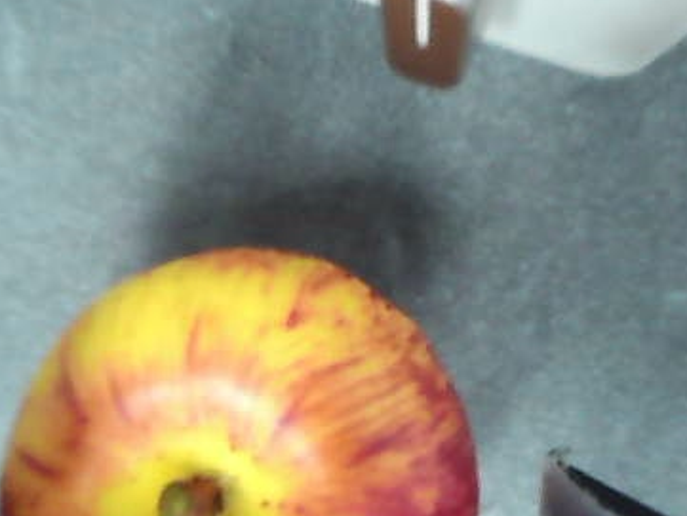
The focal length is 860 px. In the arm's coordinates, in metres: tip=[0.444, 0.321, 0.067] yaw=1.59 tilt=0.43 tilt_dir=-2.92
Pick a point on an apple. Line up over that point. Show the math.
Apple: pixel (236, 499)
Spot straight below the gripper: (257, 482)
Offset right in the image ≈ -0.001 m
Offset up in the image ≈ 0.002 m
Image right, in the arm's axes = (cos(yaw), sin(yaw)) = (cos(1.59), sin(1.59)) = (-0.019, 1.000)
Image up, in the arm's axes = (-sin(yaw), cos(yaw)) = (-1.000, -0.019)
Move = offset right × image right + offset up × image up = -0.001 × (-0.019, 1.000) + 0.002 × (-1.000, -0.019) = (-0.002, -0.001) m
Goal = tip + move = (0.444, 0.321) + (-0.002, -0.001) = (0.442, 0.320) m
Length of the move = √((-0.002)² + (-0.001)²) = 0.002 m
Lined up before the move (within 0.02 m)? 0.002 < 0.02, so yes
